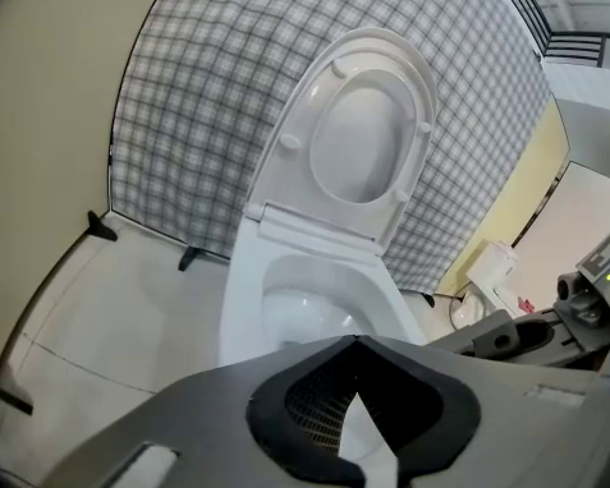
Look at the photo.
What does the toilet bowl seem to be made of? White glazed ceramic
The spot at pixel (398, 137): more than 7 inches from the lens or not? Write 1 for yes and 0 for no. 1
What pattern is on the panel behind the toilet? The panel has a grey and white plaid pattern.
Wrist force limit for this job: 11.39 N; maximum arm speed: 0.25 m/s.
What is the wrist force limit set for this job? The wrist force limit is 11.39 N.
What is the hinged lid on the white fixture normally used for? Covering the toilet when it isn't in use
